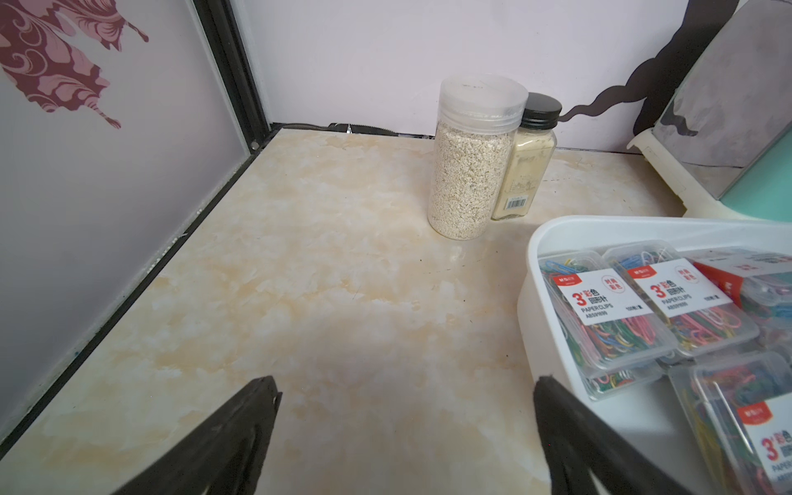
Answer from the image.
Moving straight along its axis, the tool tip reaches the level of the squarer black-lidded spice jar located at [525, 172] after 18.5 cm.
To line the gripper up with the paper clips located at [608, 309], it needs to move 12.0 cm to the right.
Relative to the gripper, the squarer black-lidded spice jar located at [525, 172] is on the right.
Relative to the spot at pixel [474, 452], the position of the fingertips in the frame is higher.
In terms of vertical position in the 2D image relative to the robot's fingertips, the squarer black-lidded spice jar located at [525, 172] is further up.
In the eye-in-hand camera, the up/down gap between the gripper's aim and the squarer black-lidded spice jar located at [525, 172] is 2.6 cm up.
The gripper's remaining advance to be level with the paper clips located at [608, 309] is 6.2 cm.
